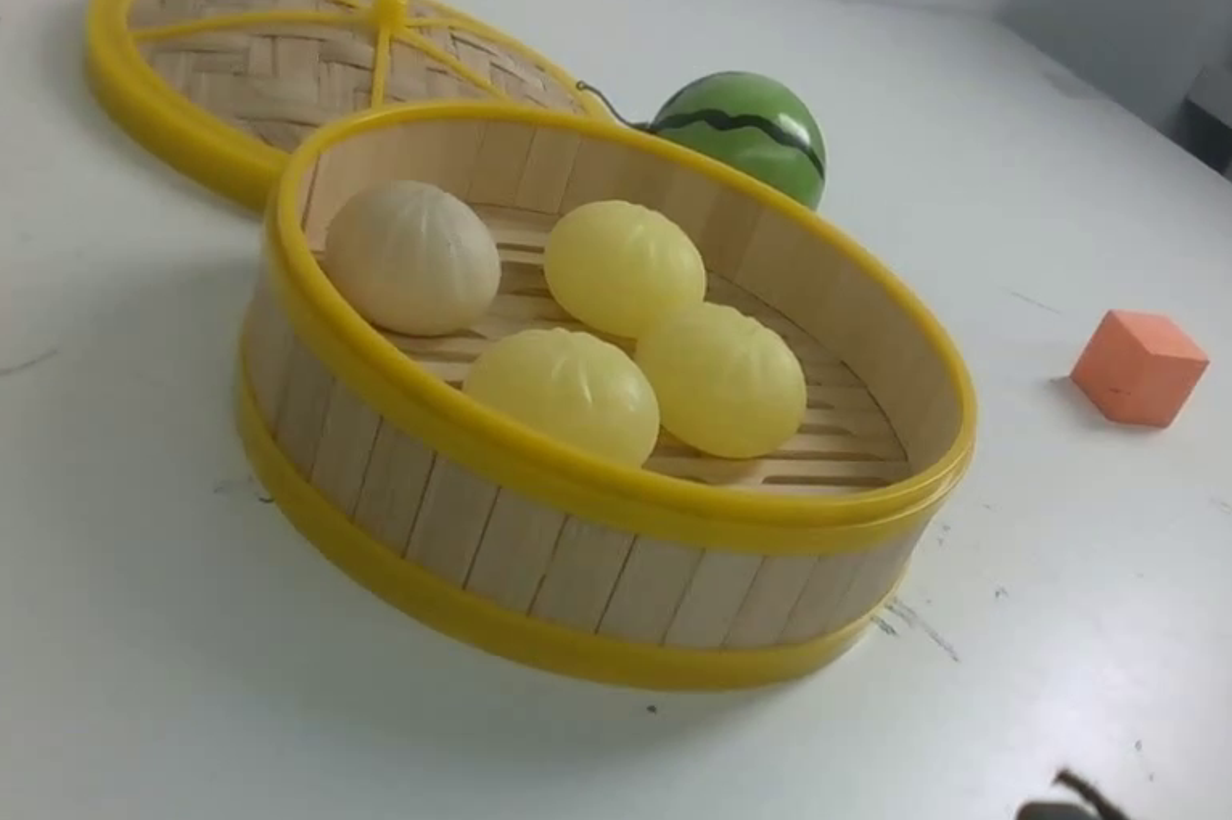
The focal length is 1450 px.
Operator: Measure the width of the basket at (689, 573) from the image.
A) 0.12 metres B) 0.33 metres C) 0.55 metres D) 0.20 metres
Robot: D) 0.20 metres
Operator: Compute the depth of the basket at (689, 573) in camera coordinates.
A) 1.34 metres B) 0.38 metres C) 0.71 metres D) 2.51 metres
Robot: B) 0.38 metres
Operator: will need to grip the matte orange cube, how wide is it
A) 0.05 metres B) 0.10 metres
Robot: A) 0.05 metres
